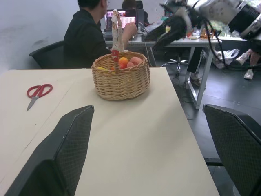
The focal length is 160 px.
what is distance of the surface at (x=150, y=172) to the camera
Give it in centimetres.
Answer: Approximately 31.1 cm.
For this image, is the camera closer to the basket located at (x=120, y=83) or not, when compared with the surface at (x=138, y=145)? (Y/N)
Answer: N.
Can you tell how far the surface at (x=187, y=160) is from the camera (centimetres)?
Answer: Approximately 32.8 cm.
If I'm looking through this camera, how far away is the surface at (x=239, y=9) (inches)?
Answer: Approximately 12.7 in.
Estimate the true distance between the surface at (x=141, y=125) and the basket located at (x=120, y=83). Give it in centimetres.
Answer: Approximately 14.8 cm.
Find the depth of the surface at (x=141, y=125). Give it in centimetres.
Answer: Approximately 42.3 cm.
